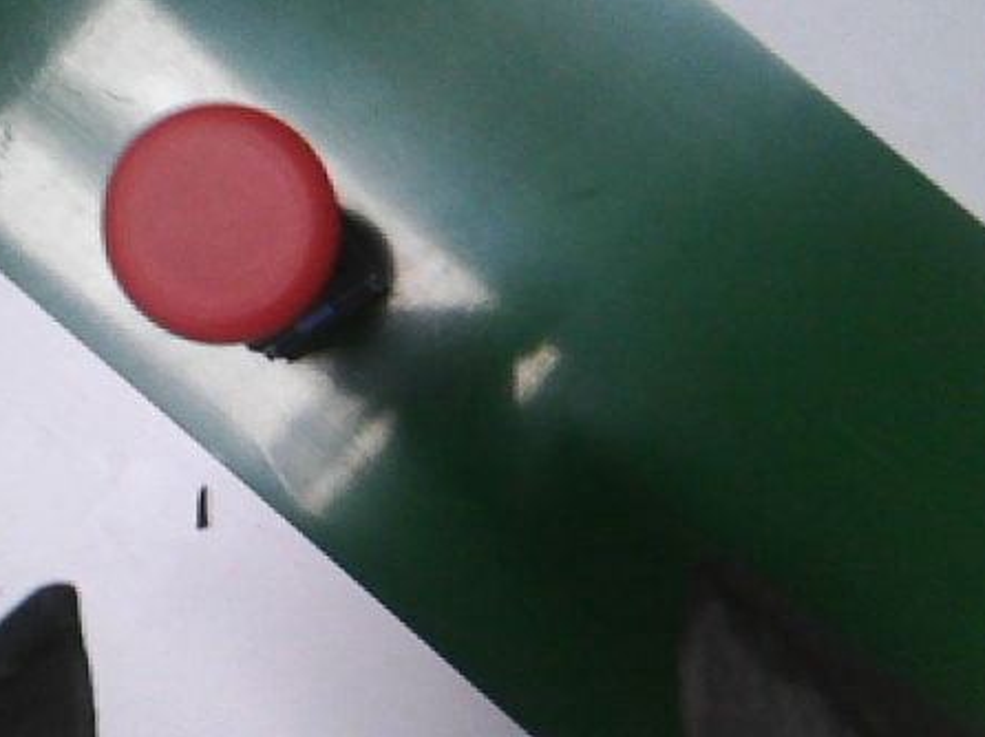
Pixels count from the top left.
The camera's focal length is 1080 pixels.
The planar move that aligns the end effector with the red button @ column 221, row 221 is 2 centimetres left and 4 centimetres up.
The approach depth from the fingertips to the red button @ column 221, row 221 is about 4 centimetres.
